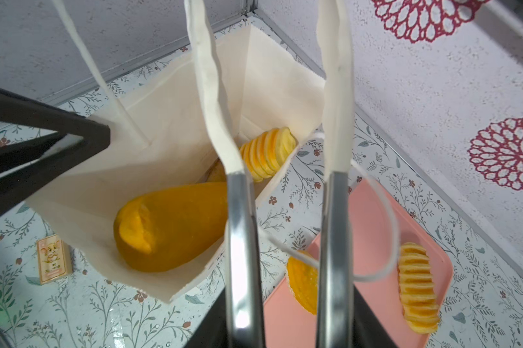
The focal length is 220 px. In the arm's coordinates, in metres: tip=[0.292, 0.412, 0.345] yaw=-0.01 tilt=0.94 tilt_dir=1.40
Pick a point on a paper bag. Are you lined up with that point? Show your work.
Paper bag: at (169, 121)
Going straight down, the gripper lands at: (288, 286)
Error right in the picture: about -0.097 m
Error up in the picture: about 0.128 m
Picture right, in the arm's axes = (cos(yaw), sin(yaw)) = (cos(-0.01), sin(-0.01)) = (1.000, -0.010)
Picture up, in the arm's axes = (-sin(yaw), cos(yaw)) = (0.010, 1.000)
Move = error right * picture right + error up * picture up = -0.097 * (1.000, -0.010) + 0.128 * (0.010, 1.000) = (-0.096, 0.129) m
New position = tip + move = (0.292, 0.412) + (-0.096, 0.129) = (0.196, 0.541) m
Length of the move = sqrt((-0.096)^2 + 0.129^2) = 0.161 m
Lined up (within 0.02 m)? 0.161 >= 0.02, so no
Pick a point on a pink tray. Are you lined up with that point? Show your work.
Pink tray: at (372, 216)
Going straight down, the gripper lands at: (288, 286)
Error right in the picture: about 0.260 m
Error up in the picture: about 0.112 m
Picture right, in the arm's axes = (cos(yaw), sin(yaw)) = (cos(-0.01), sin(-0.01)) = (1.000, -0.010)
Picture up, in the arm's axes = (-sin(yaw), cos(yaw)) = (0.010, 1.000)
Move = error right * picture right + error up * picture up = 0.260 * (1.000, -0.010) + 0.112 * (0.010, 1.000) = (0.261, 0.109) m
New position = tip + move = (0.292, 0.412) + (0.261, 0.109) = (0.553, 0.521) m
Length of the move = sqrt(0.261^2 + 0.109^2) = 0.283 m
Lined up (within 0.02 m)? 0.283 >= 0.02, so no
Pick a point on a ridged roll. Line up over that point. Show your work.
Ridged roll: at (419, 286)
Going straight down, the gripper lands at: (288, 286)
Error right in the picture: about 0.314 m
Error up in the picture: about -0.016 m
Picture right, in the arm's axes = (cos(yaw), sin(yaw)) = (cos(-0.01), sin(-0.01)) = (1.000, -0.010)
Picture up, in the arm's axes = (-sin(yaw), cos(yaw)) = (0.010, 1.000)
Move = error right * picture right + error up * picture up = 0.314 * (1.000, -0.010) + (-0.016) * (0.010, 1.000) = (0.314, -0.019) m
New position = tip + move = (0.292, 0.412) + (0.314, -0.019) = (0.606, 0.393) m
Length of the move = sqrt(0.314^2 + (-0.019)^2) = 0.315 m
Lined up to begin with (within 0.02 m)? 0.315 >= 0.02, so no
